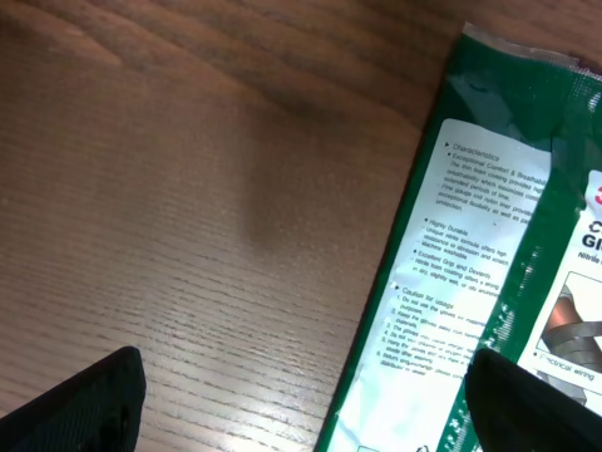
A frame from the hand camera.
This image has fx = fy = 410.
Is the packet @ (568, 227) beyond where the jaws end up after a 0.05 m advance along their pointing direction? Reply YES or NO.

YES

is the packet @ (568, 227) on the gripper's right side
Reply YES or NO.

YES

